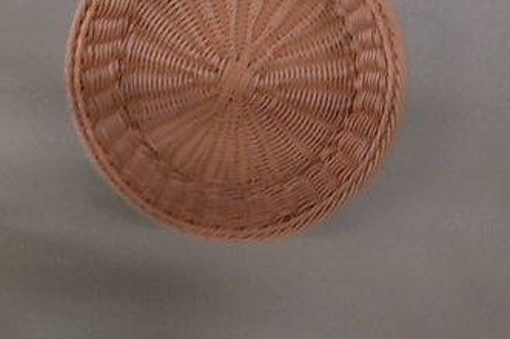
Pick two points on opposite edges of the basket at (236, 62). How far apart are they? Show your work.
True size ≈ 28.9 cm
Edges: (67, 71), (404, 71)
Size in the image = 404 - 67 = 337 px
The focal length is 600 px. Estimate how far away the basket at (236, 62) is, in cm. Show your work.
Depth = focal length * true size / size in the image = 600 * 28.9 / 337 = 51.5 cm
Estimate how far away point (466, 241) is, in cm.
61.9
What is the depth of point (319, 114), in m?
0.563
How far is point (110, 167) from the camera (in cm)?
54.9
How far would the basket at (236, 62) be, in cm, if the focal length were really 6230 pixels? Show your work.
Depth = focal length * true size / size in the image = 6230 * 28.9 / 337 = 534.3 cm
